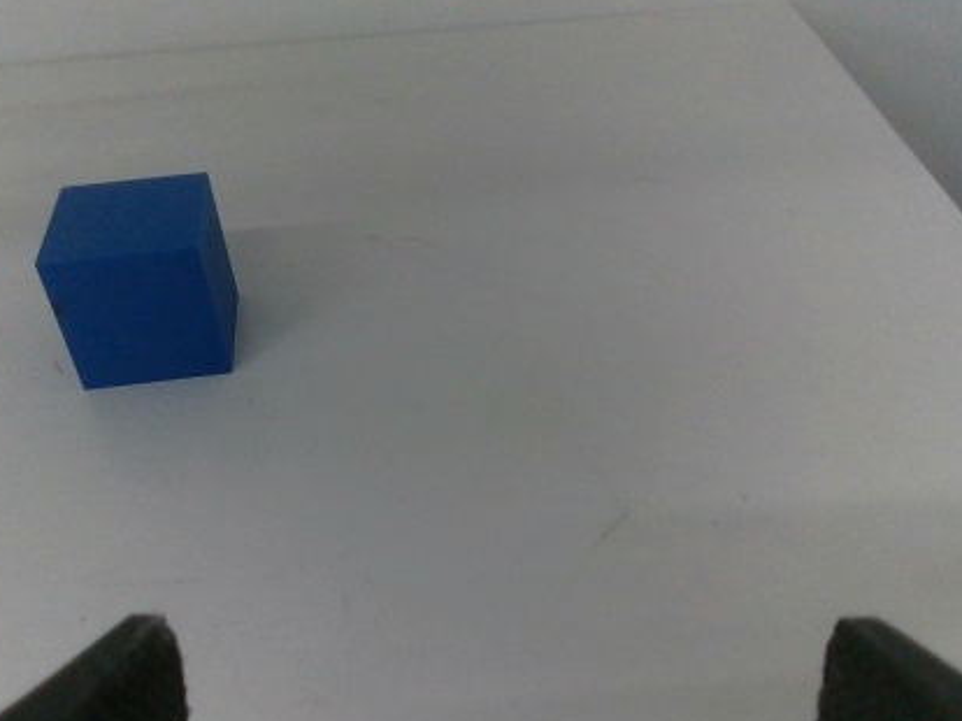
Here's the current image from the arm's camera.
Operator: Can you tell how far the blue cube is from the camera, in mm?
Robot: 336 mm
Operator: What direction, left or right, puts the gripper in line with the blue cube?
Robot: left
